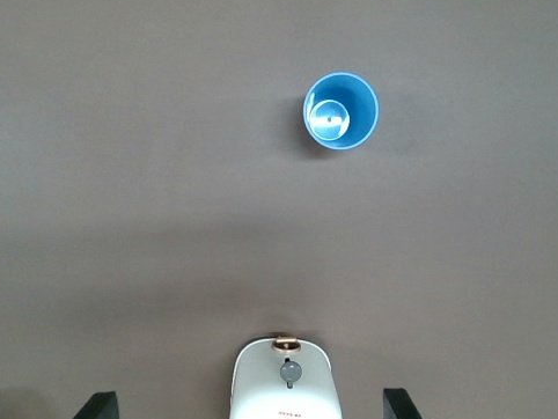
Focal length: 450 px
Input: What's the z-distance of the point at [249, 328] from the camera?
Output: 63.0 centimetres
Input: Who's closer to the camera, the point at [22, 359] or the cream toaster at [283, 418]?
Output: The cream toaster at [283, 418]
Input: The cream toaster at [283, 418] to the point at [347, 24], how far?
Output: 48.8 centimetres
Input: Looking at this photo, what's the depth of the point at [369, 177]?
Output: 61.1 centimetres
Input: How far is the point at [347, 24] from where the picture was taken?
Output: 59.2 centimetres
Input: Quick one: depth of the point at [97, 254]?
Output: 61.7 centimetres
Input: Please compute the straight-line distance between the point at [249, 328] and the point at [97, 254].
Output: 23.5 centimetres
